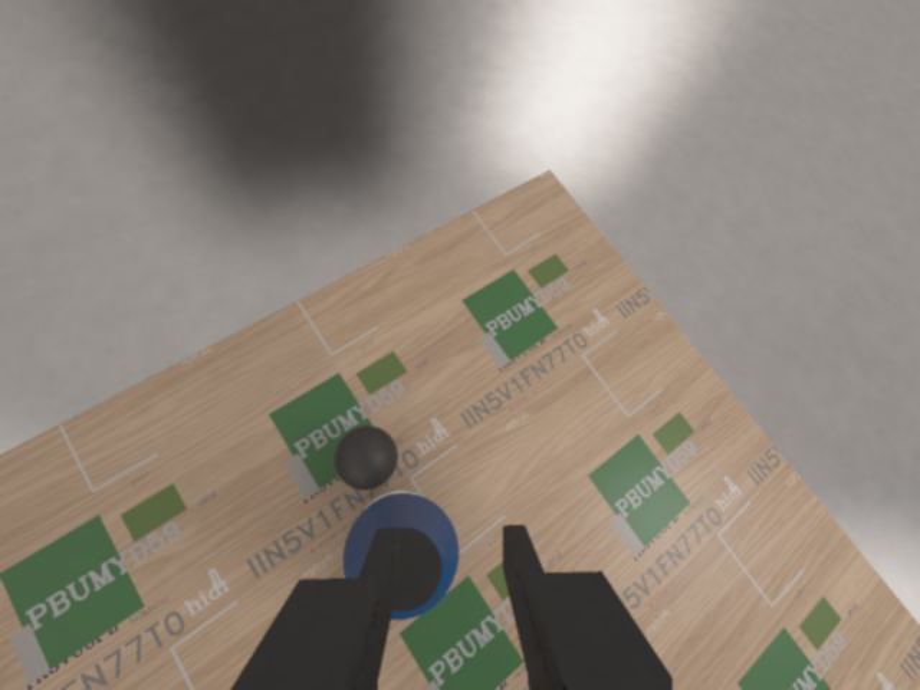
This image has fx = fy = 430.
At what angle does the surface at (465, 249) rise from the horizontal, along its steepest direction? 0°
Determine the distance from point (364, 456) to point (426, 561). 11 cm
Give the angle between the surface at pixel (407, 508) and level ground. 60°
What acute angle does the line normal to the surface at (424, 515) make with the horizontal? 30°
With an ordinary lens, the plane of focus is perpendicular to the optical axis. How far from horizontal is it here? 20°
